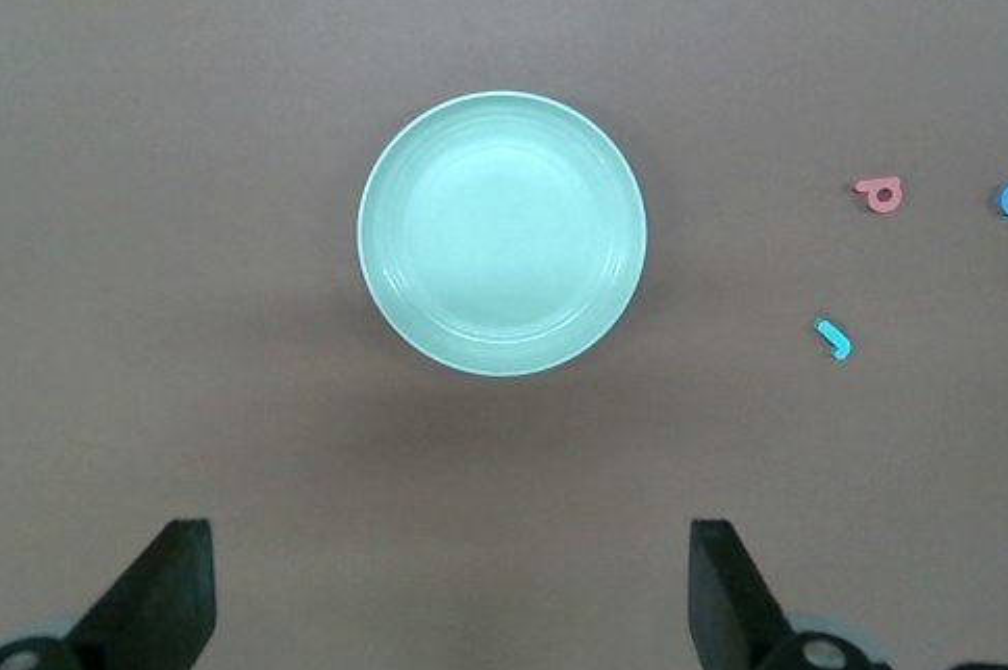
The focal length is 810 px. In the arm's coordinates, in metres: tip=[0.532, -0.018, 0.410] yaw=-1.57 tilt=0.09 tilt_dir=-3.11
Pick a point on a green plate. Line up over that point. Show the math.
Green plate: at (500, 211)
Where the gripper would land: (487, 216)
Gap right in the image ≈ 0.009 m
Gap up in the image ≈ 0.004 m
Image right, in the arm's axes = (cos(yaw), sin(yaw)) = (cos(-1.57), sin(-1.57)) = (0.001, -1.000)
Image up, in the arm's axes = (-sin(yaw), cos(yaw)) = (1.000, 0.001)
Move = gap right · image right + gap up · image up = 0.009 · (0.001, -1.000) + 0.004 · (1.000, 0.001) = (0.004, -0.009) m
Target = tip + move = (0.532, -0.018) + (0.004, -0.009) = (0.536, -0.027) m
Length of the move = √(0.004² + (-0.009)²) = 0.010 m
Lined up before moving (within 0.02 m)? 0.010 < 0.02, so yes
